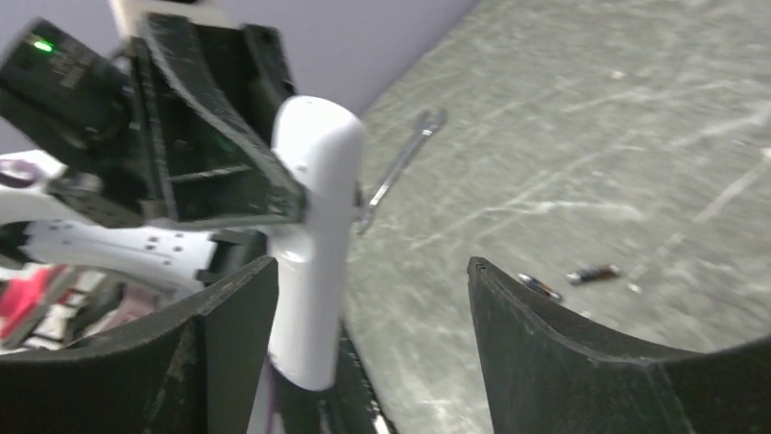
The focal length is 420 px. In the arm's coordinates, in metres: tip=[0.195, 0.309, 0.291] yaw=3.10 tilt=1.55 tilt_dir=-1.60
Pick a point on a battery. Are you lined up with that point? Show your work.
Battery: pixel (601, 273)
Going straight down, the gripper lands at: (571, 420)
Offset right in the picture ≈ 0.058 m
Offset up in the picture ≈ 0.113 m
Picture right, in the arm's axes = (cos(yaw), sin(yaw)) = (cos(3.10), sin(3.10)) = (-0.999, 0.042)
Picture up, in the arm's axes = (-sin(yaw), cos(yaw)) = (-0.042, -0.999)
Move = offset right * picture right + offset up * picture up = 0.058 * (-0.999, 0.042) + 0.113 * (-0.042, -0.999) = (-0.063, -0.110) m
Goal = tip + move = (0.195, 0.309) + (-0.063, -0.110) = (0.132, 0.199) m
Length of the move = sqrt((-0.063)^2 + (-0.110)^2) = 0.127 m
Lined up (within 0.02 m)? 0.127 >= 0.02, so no
